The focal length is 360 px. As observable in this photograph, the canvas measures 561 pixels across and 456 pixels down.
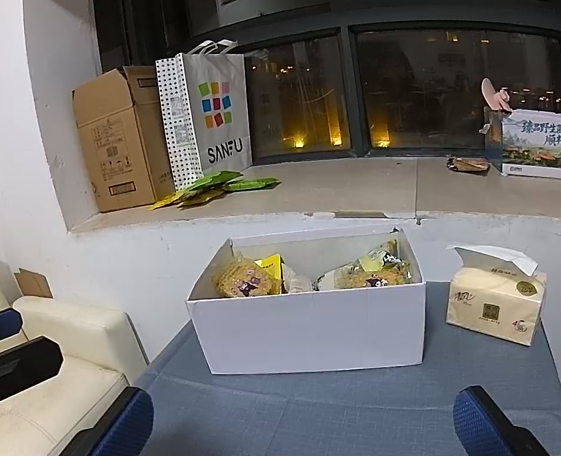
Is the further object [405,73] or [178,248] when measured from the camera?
[405,73]

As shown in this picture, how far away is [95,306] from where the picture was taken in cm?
99.2

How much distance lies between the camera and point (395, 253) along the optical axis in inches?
20.88

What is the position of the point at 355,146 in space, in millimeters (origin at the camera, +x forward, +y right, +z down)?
(1102, 231, -259)

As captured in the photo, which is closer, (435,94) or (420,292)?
(420,292)

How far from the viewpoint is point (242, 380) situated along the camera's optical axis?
0.438 meters

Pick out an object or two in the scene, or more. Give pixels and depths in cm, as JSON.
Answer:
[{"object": "white box", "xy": [312, 333], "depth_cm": 41.0}]

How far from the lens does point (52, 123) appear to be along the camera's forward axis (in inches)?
33.52

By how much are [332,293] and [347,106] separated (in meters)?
0.830

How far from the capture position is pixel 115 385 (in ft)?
2.850

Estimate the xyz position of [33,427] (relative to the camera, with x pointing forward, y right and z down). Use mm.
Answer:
(682, -670, 487)

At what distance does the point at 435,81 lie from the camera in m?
0.952

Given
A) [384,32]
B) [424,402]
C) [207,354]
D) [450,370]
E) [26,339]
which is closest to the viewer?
[424,402]

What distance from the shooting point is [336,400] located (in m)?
0.378

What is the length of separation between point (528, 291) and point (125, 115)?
0.955m

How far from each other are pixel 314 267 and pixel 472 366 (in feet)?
0.989

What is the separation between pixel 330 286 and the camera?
515mm

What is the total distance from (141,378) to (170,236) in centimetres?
36.0
